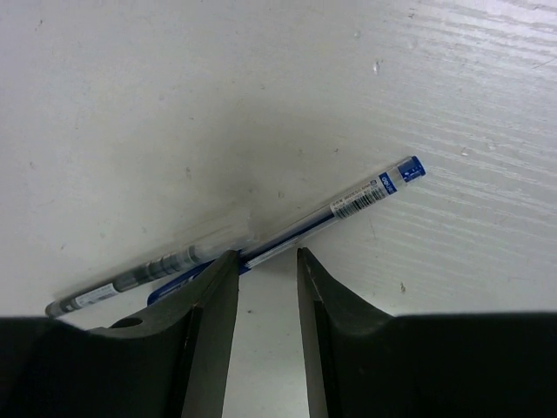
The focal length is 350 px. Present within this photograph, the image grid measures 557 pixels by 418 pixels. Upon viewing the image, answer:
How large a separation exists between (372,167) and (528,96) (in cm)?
5.6

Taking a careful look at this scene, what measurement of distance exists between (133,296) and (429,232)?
0.492 ft

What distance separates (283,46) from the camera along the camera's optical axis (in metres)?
0.129

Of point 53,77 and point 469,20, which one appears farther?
point 53,77

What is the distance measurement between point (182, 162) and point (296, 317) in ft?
0.291

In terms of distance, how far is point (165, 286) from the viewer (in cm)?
17.5

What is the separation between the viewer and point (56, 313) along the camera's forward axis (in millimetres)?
192

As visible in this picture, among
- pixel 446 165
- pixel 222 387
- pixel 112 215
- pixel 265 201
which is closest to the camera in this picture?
pixel 222 387

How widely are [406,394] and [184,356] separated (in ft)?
0.156

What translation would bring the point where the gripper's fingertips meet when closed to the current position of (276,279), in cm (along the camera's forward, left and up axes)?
(1.0, -0.3, -1.2)

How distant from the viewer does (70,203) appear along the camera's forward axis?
0.573 ft

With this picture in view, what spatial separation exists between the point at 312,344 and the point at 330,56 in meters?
0.100

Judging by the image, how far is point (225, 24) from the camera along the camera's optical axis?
13.1 cm

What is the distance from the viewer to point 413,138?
127 millimetres

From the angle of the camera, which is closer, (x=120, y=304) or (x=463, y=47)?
(x=463, y=47)

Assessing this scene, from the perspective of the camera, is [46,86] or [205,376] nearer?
[205,376]

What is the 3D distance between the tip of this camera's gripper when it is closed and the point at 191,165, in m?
0.052

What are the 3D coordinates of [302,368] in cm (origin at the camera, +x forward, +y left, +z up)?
(17.1, -1.1, -7.8)

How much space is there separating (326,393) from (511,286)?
0.111 m

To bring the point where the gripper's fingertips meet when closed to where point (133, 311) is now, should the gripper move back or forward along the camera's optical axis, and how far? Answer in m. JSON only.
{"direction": "forward", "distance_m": 0.037}

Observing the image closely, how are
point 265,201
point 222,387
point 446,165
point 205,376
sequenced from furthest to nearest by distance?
1. point 265,201
2. point 446,165
3. point 222,387
4. point 205,376

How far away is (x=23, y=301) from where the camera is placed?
0.676 feet

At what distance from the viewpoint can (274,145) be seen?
14.1cm

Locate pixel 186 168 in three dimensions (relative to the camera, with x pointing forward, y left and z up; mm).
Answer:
(153, 42, 19)

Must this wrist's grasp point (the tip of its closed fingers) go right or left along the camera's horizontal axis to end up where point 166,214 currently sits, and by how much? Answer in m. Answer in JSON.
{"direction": "left", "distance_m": 0.049}

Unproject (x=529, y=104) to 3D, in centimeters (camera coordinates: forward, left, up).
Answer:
(11.6, -8.5, 3.7)

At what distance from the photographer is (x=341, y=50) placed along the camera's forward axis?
0.124 metres
